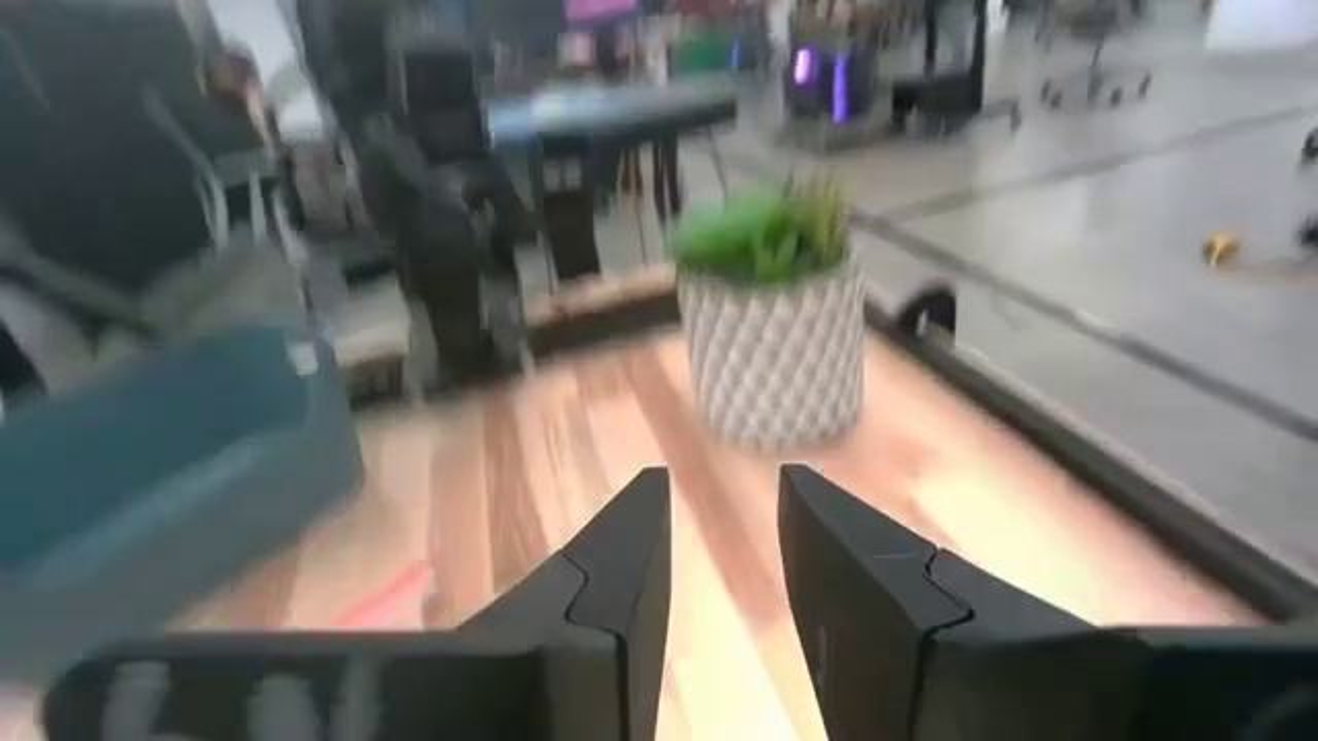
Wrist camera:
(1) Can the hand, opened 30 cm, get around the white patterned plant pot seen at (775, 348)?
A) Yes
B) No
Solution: A) Yes
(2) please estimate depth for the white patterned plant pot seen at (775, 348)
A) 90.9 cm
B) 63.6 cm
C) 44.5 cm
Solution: C) 44.5 cm
